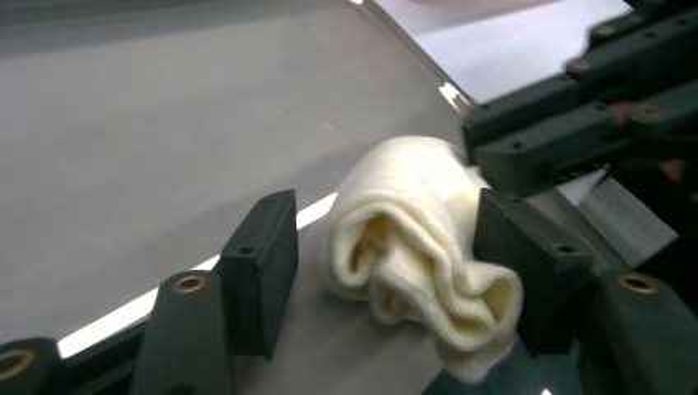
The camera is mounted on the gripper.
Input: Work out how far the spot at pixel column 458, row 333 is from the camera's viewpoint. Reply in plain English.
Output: In this image, the depth of the spot at pixel column 458, row 333 is roughly 8.1cm.
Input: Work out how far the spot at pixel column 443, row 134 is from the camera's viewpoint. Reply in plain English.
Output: In this image, the depth of the spot at pixel column 443, row 134 is roughly 16.8cm.
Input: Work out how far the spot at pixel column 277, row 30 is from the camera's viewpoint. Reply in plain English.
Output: In this image, the depth of the spot at pixel column 277, row 30 is roughly 16.4cm.
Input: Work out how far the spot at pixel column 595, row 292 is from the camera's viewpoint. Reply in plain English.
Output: In this image, the depth of the spot at pixel column 595, row 292 is roughly 6.6cm.
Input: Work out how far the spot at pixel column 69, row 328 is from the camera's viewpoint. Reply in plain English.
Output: In this image, the depth of the spot at pixel column 69, row 328 is roughly 8.3cm.
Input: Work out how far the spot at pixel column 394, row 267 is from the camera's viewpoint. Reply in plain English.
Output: In this image, the depth of the spot at pixel column 394, row 267 is roughly 8.4cm.
